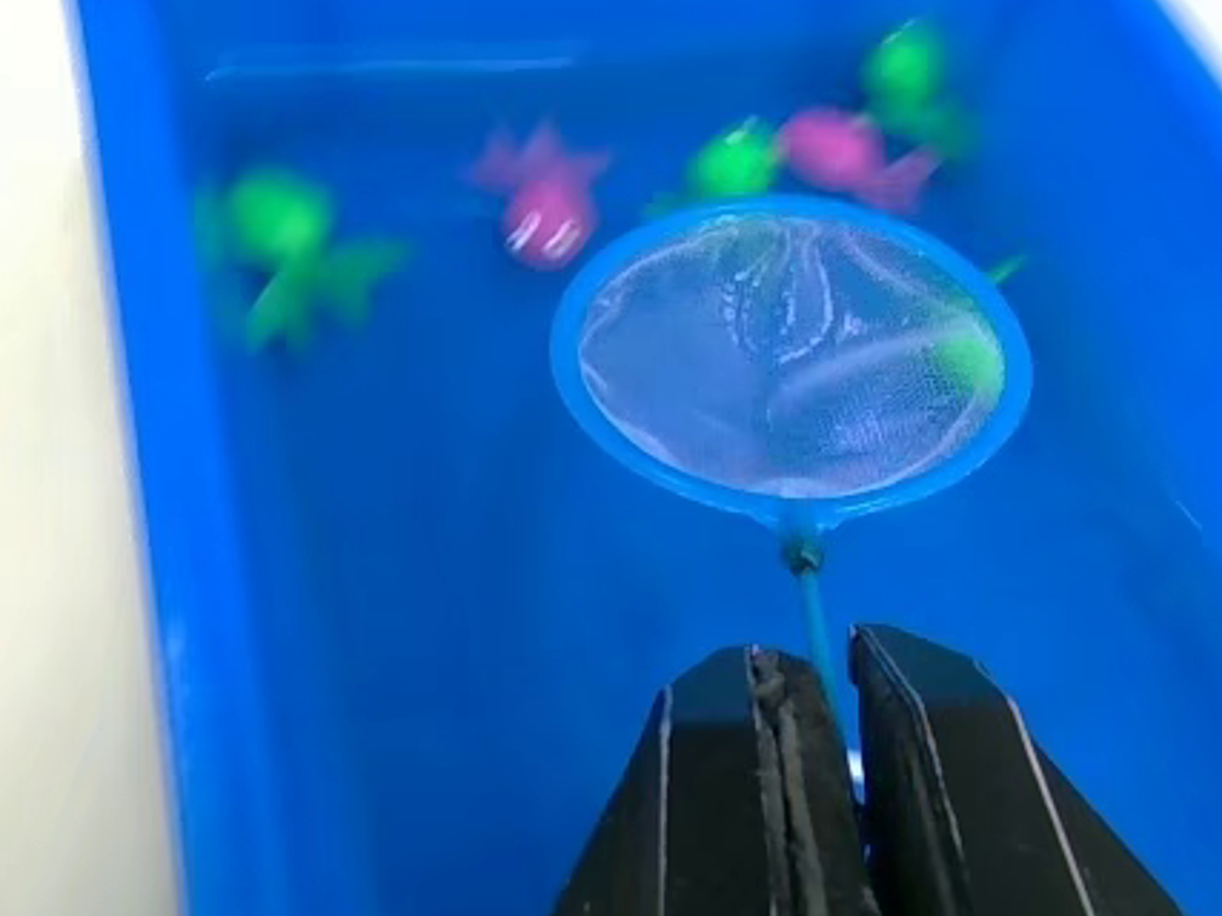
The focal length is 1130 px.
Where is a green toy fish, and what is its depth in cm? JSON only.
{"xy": [270, 227], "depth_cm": 21.6}
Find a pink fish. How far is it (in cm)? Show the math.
Position in the image: (550, 218)
Endpoints: (480, 164), (596, 225)
Apparent span = √((596 - 480)² + (225 - 164)²) = 131 px
True span ≈ 2.9 cm
Depth = focal length · true span / apparent span = 1130 · 2.9 / 131 = 25.0 cm
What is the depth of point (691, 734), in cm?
7.4
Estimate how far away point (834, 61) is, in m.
0.272
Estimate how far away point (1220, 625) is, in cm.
21.7
